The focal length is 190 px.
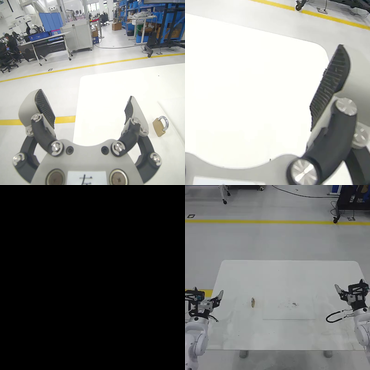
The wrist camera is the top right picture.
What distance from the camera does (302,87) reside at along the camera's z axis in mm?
428

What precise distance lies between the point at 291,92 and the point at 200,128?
7.75 inches

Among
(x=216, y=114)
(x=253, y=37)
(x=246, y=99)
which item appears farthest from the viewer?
(x=253, y=37)

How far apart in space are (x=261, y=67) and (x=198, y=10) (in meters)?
1.51

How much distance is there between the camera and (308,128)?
0.38 m

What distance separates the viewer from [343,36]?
206.1 centimetres

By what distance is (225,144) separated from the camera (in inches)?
11.90

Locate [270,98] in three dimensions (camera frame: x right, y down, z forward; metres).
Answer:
(-0.012, 0.010, 0.380)

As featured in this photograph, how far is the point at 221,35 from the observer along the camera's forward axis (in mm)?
427

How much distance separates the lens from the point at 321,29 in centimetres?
200.7

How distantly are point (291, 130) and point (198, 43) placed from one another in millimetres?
263

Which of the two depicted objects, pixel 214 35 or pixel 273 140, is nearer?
pixel 273 140

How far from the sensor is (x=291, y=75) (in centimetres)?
43.4

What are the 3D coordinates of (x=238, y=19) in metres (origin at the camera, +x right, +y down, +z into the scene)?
(-0.338, -0.699, 1.676)

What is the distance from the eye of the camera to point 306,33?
189.0 cm

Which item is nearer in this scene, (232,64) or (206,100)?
(206,100)

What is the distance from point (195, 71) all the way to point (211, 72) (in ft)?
0.11

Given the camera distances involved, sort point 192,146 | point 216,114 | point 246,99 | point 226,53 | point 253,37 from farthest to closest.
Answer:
point 253,37, point 226,53, point 246,99, point 216,114, point 192,146

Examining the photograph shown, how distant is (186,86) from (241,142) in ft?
0.45

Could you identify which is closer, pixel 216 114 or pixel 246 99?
pixel 216 114

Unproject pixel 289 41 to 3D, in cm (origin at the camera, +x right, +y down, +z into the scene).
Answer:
(3.9, -13.6, 50.2)

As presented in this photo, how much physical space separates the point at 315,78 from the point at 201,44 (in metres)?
0.27

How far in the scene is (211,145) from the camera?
0.29 metres
